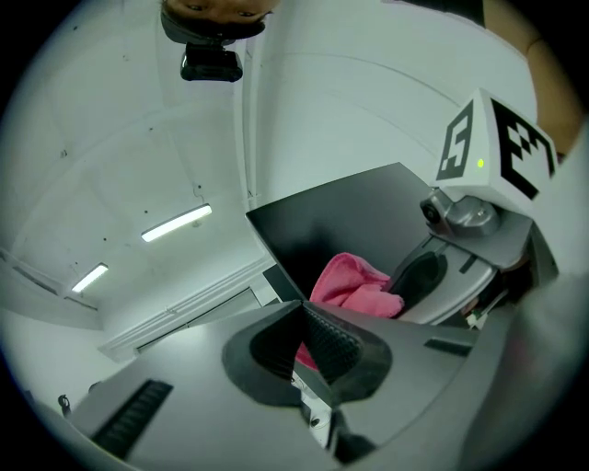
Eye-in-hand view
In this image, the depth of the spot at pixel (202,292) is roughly 2345 mm.
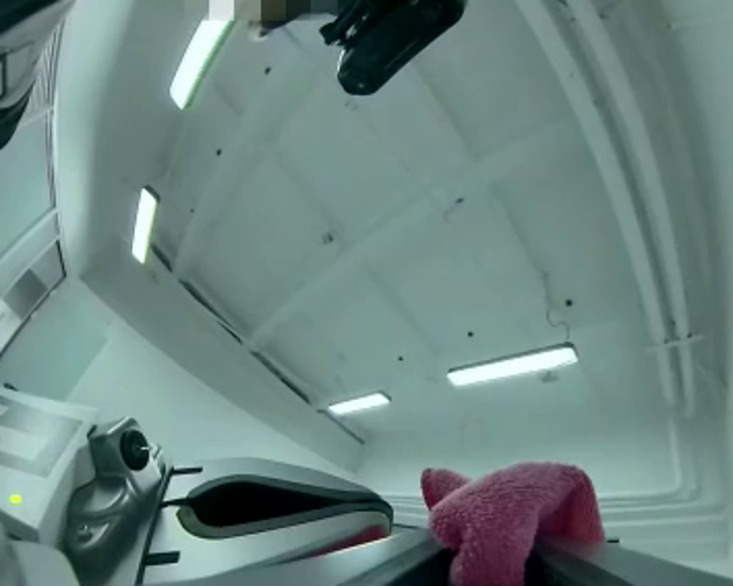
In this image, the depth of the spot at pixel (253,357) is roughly 4830 mm.
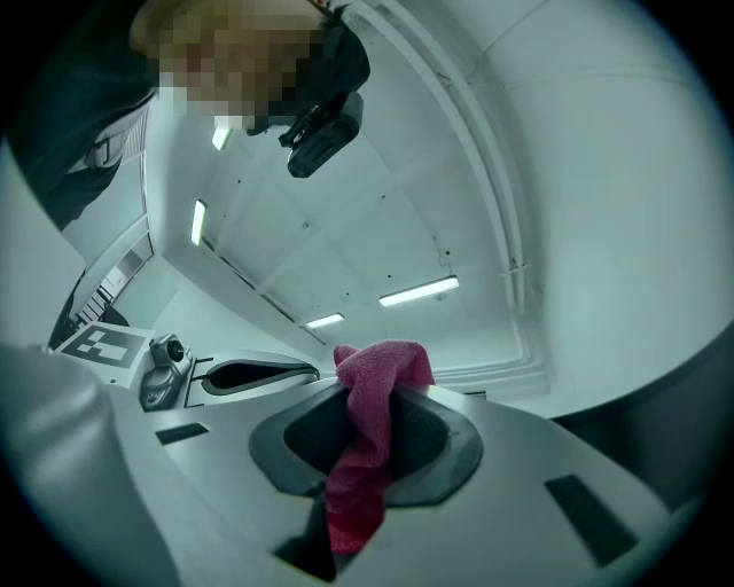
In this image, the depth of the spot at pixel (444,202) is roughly 1842 mm.
